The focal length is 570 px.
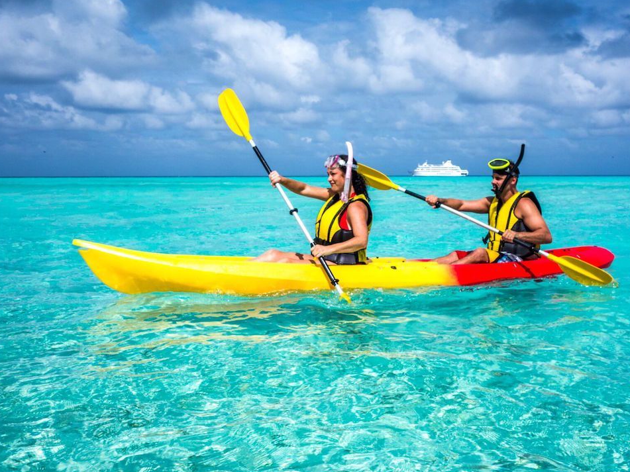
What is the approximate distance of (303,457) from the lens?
316 centimetres

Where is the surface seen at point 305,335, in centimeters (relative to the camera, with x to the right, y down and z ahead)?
(-8, 94, 538)

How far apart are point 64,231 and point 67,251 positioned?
473cm

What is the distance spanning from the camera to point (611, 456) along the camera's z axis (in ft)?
10.1

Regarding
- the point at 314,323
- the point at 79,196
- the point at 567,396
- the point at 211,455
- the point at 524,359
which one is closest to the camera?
the point at 211,455

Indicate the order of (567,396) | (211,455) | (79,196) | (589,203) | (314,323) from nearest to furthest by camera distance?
(211,455) < (567,396) < (314,323) < (589,203) < (79,196)

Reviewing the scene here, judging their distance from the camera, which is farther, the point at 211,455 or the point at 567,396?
the point at 567,396

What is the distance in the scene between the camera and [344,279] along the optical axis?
6.53 metres

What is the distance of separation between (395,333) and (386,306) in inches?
42.6

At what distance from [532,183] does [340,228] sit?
246 ft

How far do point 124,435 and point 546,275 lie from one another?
5.87 m

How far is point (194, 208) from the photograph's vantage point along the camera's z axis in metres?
26.8

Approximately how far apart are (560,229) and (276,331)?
46.8 ft

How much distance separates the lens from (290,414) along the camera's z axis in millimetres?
3678

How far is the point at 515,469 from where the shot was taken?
117 inches

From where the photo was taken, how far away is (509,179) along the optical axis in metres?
7.24

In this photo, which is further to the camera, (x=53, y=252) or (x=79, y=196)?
(x=79, y=196)

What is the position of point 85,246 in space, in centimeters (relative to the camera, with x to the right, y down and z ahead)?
(-252, 12, 636)

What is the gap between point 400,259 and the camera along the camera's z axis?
23.5ft

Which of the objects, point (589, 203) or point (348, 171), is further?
point (589, 203)

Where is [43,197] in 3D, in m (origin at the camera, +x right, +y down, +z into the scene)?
(-17.25, -2.45, 37.05)

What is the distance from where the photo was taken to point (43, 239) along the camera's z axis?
14.4 metres

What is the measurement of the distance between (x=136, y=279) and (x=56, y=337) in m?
1.17
